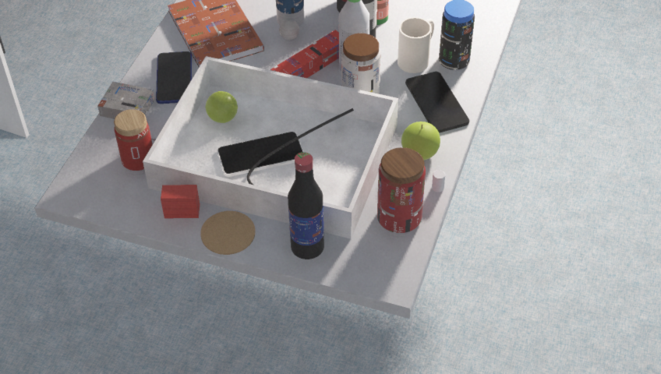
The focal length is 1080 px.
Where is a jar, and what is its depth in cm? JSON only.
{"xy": [132, 138], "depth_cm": 199.6}
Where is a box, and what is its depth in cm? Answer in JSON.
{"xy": [312, 57], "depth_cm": 221.3}
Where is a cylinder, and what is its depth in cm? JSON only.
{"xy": [438, 181], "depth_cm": 199.9}
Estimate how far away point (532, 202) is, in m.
3.126
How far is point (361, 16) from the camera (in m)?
2.129
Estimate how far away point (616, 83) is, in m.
3.450
